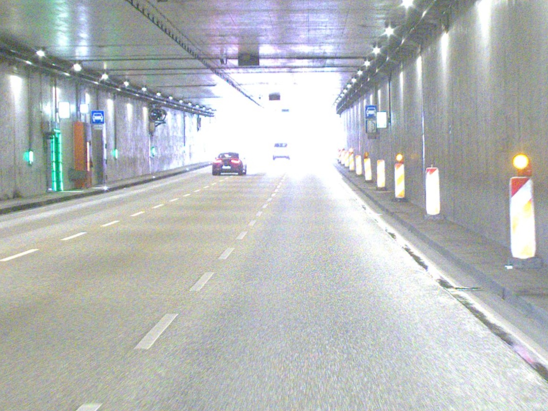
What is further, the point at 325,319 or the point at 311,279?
the point at 311,279

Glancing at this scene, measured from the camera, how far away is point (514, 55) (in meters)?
25.9

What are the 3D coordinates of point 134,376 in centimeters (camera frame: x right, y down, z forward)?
(-97, 118, 1148)

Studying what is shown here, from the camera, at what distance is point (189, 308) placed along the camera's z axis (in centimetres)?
1681

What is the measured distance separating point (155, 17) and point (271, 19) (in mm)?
3082

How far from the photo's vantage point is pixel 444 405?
10.4m

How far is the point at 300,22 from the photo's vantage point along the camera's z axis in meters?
44.8

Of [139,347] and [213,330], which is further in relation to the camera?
[213,330]

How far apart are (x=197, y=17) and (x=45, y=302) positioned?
26.6 metres

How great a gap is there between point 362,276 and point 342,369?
9.65m

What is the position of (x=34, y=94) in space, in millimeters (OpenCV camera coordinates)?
(-7842, -3600, 53996)

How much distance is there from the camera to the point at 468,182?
3490cm

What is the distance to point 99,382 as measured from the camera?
11.1 m

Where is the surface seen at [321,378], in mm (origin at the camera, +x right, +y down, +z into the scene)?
(336, 1201, 11485)

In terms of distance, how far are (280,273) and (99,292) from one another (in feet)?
13.0

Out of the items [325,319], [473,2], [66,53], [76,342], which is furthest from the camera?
[66,53]

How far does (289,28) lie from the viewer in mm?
47037

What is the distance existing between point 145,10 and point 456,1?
34.6 ft

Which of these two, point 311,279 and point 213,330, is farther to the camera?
point 311,279

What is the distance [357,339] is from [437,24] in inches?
1017

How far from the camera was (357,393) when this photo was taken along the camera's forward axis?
1090 cm

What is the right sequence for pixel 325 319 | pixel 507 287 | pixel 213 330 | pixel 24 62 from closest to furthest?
pixel 213 330 < pixel 325 319 < pixel 507 287 < pixel 24 62

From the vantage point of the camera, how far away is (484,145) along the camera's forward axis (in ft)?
103
